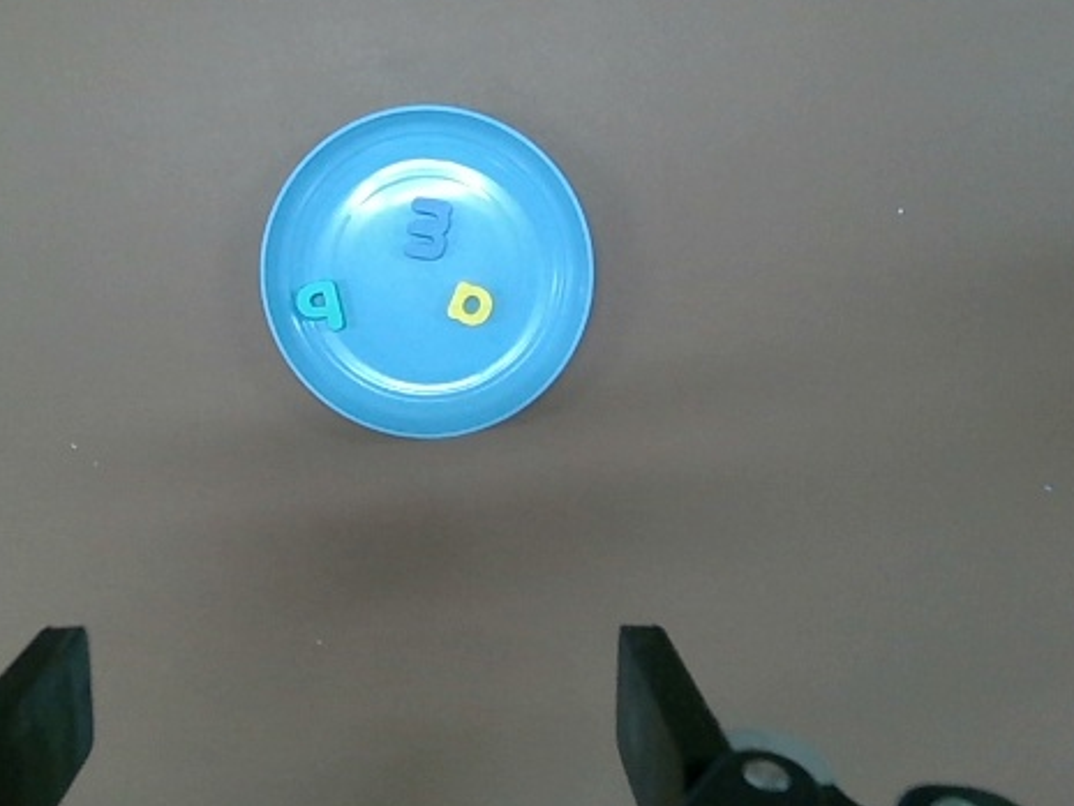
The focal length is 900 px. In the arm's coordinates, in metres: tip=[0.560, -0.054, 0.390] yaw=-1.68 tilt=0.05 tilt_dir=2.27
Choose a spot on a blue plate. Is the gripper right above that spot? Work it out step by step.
Blue plate: at (430, 285)
Going straight down, the gripper lands at: (420, 329)
Gap right in the picture ≈ 0.007 m
Gap up in the picture ≈ 0.027 m
Picture right, in the arm's axes = (cos(yaw), sin(yaw)) = (cos(-1.68), sin(-1.68)) = (-0.109, -0.994)
Picture up, in the arm's axes = (-sin(yaw), cos(yaw)) = (0.994, -0.109)
Move = gap right × picture right + gap up × picture up = 0.007 × (-0.109, -0.994) + 0.027 × (0.994, -0.109) = (0.026, -0.010) m
New position = tip + move = (0.560, -0.054) + (0.026, -0.010) = (0.586, -0.064) m
Distance to move = √(0.026² + (-0.010)²) = 0.028 m
Lined up (within 0.02 m)? 0.028 ≥ 0.02, so no
